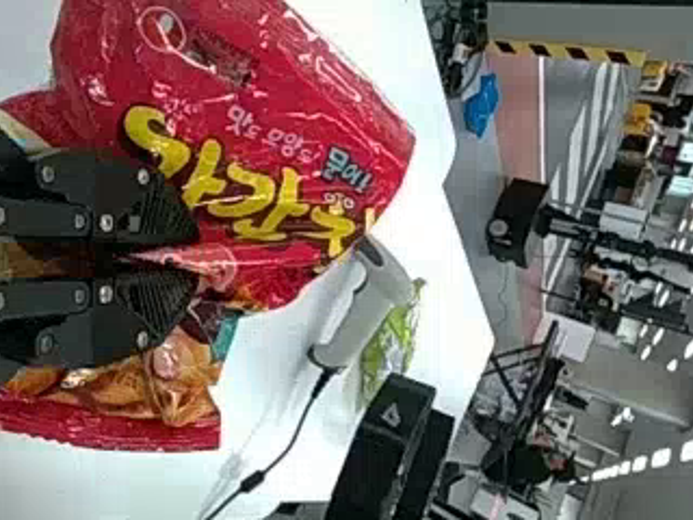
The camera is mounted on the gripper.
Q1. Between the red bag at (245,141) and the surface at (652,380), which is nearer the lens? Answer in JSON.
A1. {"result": "red bag at (245,141)"}

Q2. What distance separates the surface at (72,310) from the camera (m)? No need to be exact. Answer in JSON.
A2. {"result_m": 0.15}

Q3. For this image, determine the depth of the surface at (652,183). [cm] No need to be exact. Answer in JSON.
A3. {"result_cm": 938}

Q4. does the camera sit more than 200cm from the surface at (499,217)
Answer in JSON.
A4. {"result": true}

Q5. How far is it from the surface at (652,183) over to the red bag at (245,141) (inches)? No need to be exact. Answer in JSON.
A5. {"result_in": 440}

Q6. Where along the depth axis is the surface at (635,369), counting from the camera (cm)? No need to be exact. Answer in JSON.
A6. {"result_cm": 793}

